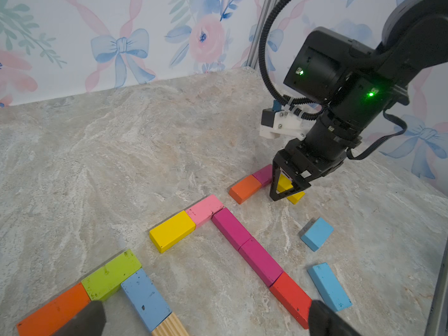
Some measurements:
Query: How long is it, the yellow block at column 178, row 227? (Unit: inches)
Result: 2.4in
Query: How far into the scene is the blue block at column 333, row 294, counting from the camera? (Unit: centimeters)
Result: 29.1cm
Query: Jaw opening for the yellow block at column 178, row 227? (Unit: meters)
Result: 0.033m
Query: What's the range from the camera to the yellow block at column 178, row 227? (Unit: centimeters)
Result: 30.6cm
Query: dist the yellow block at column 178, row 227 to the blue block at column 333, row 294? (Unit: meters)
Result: 0.229m
